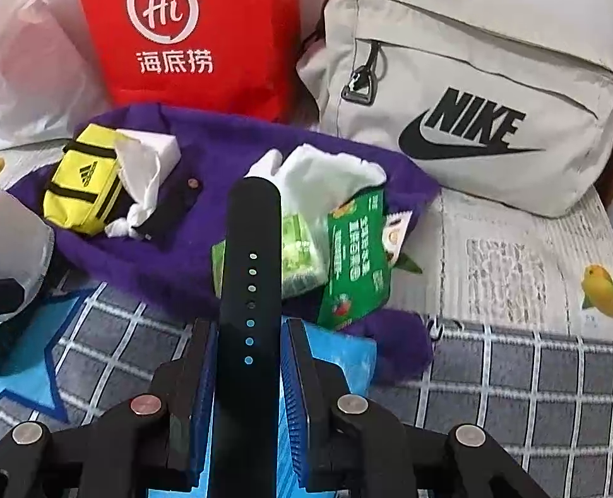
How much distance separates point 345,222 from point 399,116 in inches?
4.66

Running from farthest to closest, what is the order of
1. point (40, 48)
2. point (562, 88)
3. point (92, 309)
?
point (40, 48), point (562, 88), point (92, 309)

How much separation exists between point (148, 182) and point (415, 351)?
10.22 inches

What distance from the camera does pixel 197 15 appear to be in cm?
32.2

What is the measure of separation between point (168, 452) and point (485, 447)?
0.212ft

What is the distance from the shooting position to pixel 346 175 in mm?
320

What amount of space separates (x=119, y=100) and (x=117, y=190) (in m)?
0.189

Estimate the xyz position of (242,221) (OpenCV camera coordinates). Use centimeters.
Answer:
(-2.3, -1.0, 14.0)

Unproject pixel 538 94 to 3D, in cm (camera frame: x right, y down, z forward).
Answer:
(22.6, -13.9, 30.0)

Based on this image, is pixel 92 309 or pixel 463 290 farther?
pixel 463 290

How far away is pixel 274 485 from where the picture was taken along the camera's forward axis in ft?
0.349

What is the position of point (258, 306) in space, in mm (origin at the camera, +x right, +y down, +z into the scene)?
(-16, 19, 127)

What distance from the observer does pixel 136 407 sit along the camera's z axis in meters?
0.073

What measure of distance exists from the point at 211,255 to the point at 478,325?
21.2cm

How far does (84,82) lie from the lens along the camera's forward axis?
0.402 meters

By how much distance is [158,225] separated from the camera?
1.032 feet

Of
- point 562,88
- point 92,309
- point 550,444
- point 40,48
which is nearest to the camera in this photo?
point 550,444

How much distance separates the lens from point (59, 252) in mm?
273

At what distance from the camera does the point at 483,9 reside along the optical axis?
29.5cm

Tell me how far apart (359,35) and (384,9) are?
3.6cm

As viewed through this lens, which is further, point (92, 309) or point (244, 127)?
point (244, 127)

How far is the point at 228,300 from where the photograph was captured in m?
0.126

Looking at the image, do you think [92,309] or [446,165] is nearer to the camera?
[92,309]
